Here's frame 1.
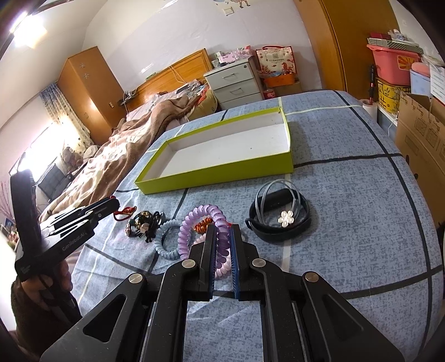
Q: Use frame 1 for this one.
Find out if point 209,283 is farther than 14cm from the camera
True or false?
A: False
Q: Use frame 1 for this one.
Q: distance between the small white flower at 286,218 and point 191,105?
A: 124.5cm
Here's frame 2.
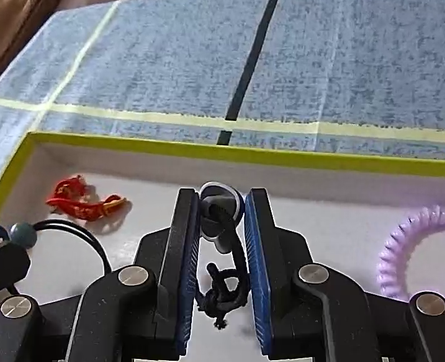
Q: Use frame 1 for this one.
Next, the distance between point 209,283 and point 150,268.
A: 16.0cm
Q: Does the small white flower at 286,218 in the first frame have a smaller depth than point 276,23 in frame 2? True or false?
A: True
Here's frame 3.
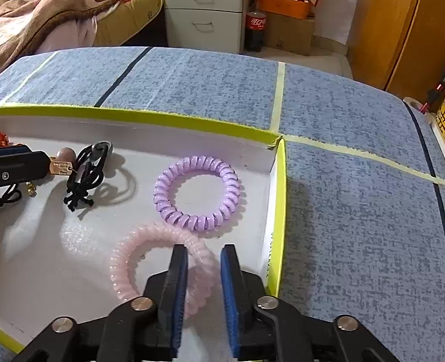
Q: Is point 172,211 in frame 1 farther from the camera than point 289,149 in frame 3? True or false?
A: True
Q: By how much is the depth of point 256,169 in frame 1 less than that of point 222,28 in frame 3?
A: 89.6cm
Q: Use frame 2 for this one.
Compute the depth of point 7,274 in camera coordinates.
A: 14.1cm
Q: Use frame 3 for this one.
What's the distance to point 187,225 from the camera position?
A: 14.0cm
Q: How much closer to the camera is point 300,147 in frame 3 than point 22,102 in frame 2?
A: 10.3cm
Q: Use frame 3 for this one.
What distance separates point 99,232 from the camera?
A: 13.8cm
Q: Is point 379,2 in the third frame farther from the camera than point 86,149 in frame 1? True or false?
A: False
